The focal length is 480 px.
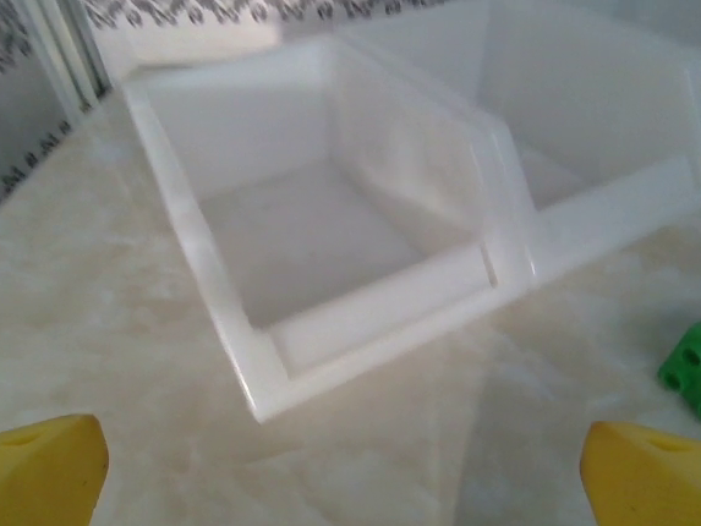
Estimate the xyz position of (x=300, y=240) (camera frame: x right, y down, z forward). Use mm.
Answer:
(-28, -13, 268)

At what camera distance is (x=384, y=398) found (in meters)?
0.195

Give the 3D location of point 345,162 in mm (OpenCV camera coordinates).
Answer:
(-3, -65, 311)

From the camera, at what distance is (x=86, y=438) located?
8.7 centimetres

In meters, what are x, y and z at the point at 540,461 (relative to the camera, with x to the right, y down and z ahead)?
(0.069, 0.072, 0.174)

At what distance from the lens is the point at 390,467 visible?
175 millimetres

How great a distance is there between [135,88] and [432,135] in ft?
0.495

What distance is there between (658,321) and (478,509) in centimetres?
12.1

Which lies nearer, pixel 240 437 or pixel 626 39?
pixel 240 437

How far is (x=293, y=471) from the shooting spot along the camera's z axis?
175 mm

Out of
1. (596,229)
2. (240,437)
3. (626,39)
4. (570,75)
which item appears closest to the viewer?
(240,437)

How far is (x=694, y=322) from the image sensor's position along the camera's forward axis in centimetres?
21.4

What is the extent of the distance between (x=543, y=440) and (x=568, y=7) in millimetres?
243

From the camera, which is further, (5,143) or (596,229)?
(5,143)

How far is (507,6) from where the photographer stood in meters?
0.301

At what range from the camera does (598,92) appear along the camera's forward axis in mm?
264

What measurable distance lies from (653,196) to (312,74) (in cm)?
18.9

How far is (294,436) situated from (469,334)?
89mm

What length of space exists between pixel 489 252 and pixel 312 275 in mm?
94

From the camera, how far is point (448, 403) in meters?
0.193

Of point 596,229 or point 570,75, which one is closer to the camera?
point 596,229

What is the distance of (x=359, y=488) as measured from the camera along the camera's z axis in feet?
0.558

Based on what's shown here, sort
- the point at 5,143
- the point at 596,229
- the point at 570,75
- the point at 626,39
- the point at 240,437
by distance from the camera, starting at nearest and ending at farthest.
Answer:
the point at 240,437 → the point at 596,229 → the point at 626,39 → the point at 570,75 → the point at 5,143
